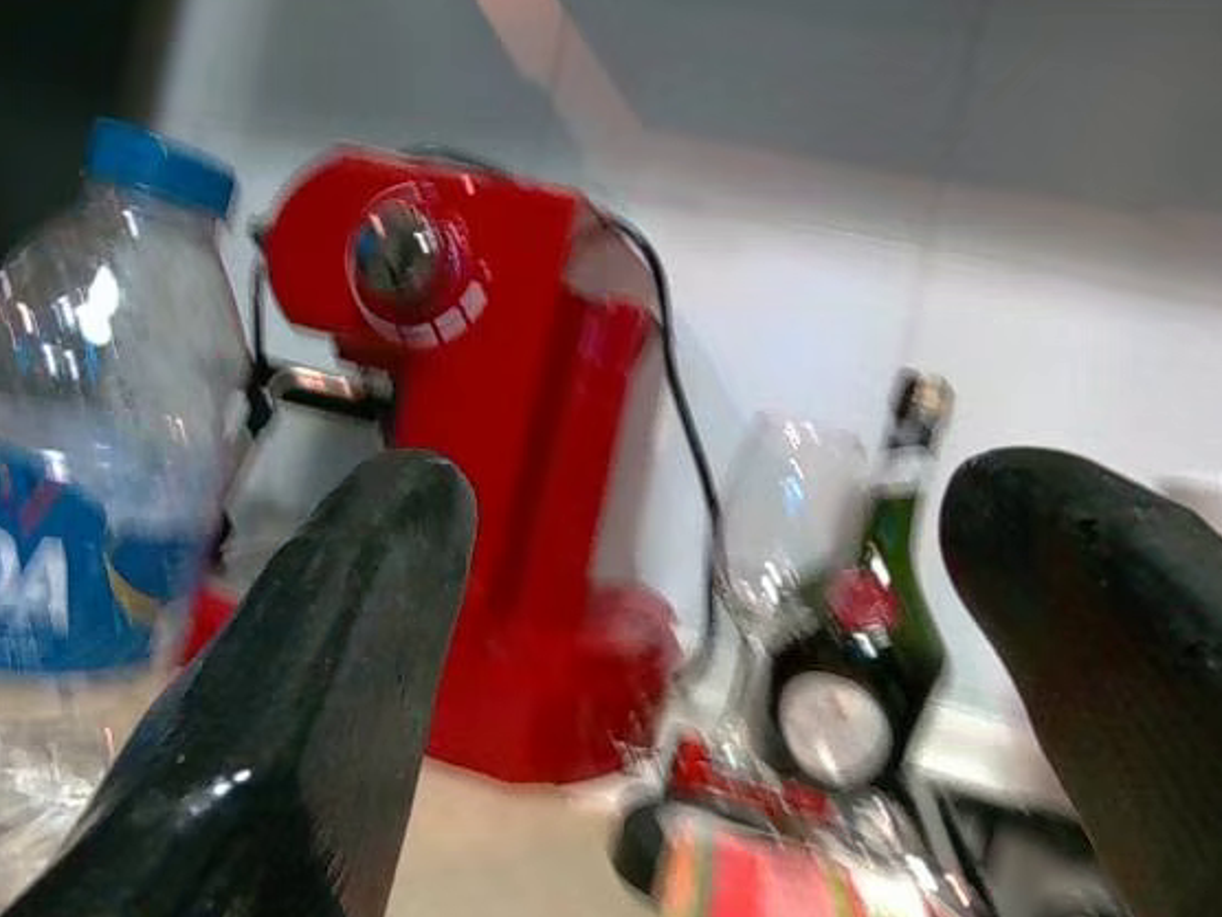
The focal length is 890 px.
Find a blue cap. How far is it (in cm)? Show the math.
Pixel: (126, 155)
Edges: (153, 193), (169, 141)
Apparent span = √((169 − 153)² + (193 − 141)²) = 54 px
True span ≈ 1.2 cm
Distance from the camera = focal length × true span ÷ apparent span = 890 × 1.2 ÷ 54 = 19.8 cm
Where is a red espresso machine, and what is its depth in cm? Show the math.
Pixel: (429, 262)
Edges: (413, 157), (619, 763)
Apparent span = √((619 − 413)² + (763 − 157)²) = 640 px
True span ≈ 31.6 cm
Distance from the camera = focal length × true span ÷ apparent span = 890 × 31.6 ÷ 640 = 43.9 cm
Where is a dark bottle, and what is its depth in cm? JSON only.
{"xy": [853, 680], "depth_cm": 47.0}
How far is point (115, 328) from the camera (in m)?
0.18
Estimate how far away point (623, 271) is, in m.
0.47
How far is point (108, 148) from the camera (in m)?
0.19
